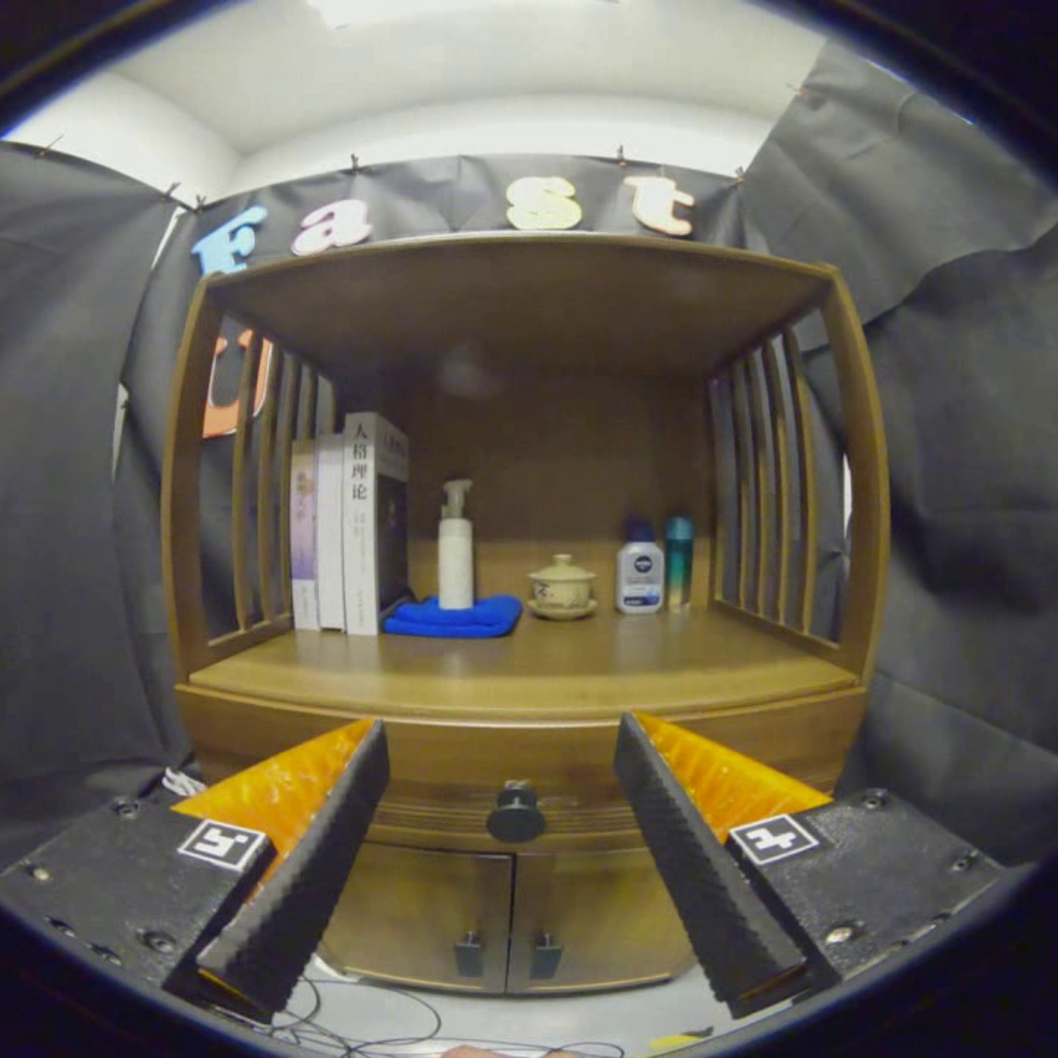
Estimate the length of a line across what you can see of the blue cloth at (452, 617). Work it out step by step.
True span ~ 14.8 cm
Endpoints: (385, 621), (520, 615)
Apparent span = sqrt((520 - 385)**2 + (621 - 615)**2) = 135 px
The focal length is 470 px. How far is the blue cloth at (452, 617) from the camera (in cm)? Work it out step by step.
Depth = focal length * true span / apparent span = 470 * 14.8 / 135 = 51.5 cm
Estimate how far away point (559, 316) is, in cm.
42.4
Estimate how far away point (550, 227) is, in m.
0.944
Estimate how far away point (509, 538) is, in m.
0.636
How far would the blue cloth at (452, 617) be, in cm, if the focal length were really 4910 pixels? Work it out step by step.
Depth = focal length * true span / apparent span = 4910 * 14.8 / 135 = 538.3 cm
